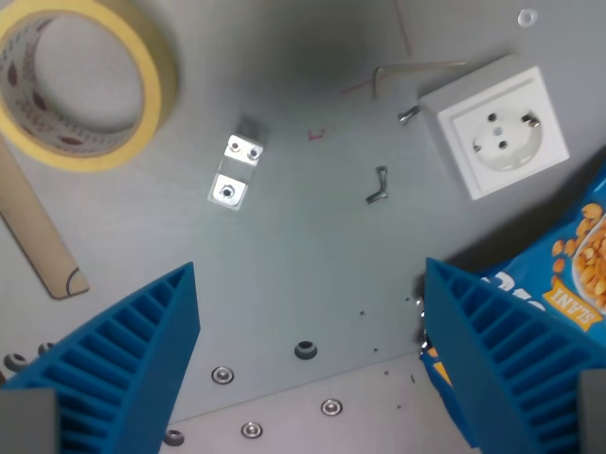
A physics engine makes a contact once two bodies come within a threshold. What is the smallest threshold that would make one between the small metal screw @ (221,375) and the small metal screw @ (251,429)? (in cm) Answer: 4.3
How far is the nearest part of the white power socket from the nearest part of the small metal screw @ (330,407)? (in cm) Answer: 21.4
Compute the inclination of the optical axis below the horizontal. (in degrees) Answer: 66
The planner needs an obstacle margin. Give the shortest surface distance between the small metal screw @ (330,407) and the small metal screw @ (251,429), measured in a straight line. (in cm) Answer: 5.3
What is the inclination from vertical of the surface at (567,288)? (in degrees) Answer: 71
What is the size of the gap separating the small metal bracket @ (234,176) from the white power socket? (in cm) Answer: 10.2
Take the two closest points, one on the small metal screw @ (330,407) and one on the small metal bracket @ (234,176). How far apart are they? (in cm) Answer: 19.3
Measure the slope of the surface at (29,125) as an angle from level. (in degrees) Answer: 87
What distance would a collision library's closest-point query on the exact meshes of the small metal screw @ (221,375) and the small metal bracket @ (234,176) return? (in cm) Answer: 14.9
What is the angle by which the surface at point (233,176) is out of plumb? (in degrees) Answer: 76
